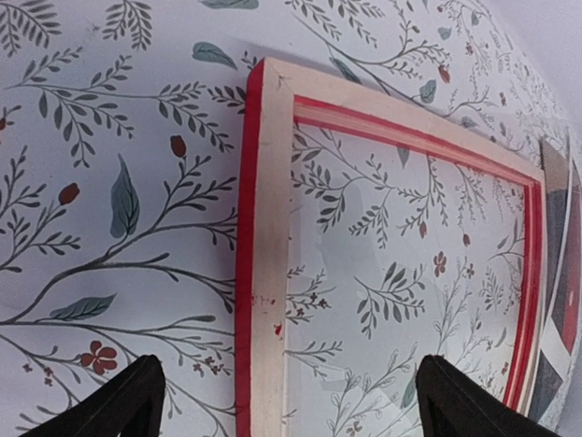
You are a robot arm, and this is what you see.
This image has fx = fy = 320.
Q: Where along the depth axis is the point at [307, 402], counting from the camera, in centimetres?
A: 15.3 centimetres
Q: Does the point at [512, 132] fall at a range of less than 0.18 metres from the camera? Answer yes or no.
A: No
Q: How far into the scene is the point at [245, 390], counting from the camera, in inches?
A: 4.9 inches
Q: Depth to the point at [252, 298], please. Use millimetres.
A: 120 millimetres
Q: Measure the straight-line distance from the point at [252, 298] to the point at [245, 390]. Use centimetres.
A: 4.4 centimetres
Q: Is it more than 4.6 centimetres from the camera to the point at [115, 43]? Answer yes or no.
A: Yes
